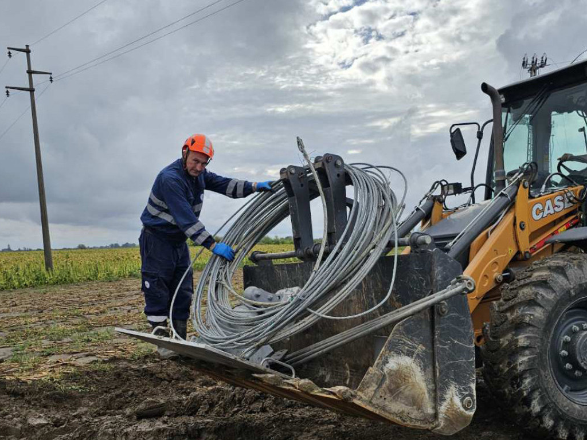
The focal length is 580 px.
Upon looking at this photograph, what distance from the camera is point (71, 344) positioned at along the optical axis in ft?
26.1

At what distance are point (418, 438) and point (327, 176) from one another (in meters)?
1.80

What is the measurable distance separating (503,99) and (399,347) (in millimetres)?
3280

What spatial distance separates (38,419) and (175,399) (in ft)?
3.52

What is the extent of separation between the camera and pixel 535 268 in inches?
146

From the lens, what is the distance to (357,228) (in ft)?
12.2

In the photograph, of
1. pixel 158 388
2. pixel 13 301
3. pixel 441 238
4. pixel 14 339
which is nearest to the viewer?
pixel 441 238

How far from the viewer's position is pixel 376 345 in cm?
385

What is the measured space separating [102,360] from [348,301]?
3.87m

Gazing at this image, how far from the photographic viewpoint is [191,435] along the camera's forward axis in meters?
4.08

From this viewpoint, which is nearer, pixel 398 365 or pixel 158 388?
pixel 398 365

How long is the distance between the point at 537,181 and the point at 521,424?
7.67 feet

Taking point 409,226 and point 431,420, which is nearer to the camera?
point 431,420

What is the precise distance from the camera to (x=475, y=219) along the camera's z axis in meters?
4.07

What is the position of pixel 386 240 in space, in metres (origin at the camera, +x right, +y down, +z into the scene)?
(0.59, 0.13, 3.65)

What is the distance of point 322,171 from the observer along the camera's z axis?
399 centimetres

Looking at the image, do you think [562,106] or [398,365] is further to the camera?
[562,106]

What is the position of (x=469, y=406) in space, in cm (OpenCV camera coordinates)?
(100, 106, 328)

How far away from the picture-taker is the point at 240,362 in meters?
3.26

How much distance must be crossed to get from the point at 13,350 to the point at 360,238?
5.95 metres

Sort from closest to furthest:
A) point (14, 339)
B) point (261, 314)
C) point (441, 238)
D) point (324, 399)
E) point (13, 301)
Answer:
point (324, 399)
point (261, 314)
point (441, 238)
point (14, 339)
point (13, 301)

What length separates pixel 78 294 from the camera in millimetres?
14977

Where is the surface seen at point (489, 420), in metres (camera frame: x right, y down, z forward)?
(1.36, 1.39, 3.99)
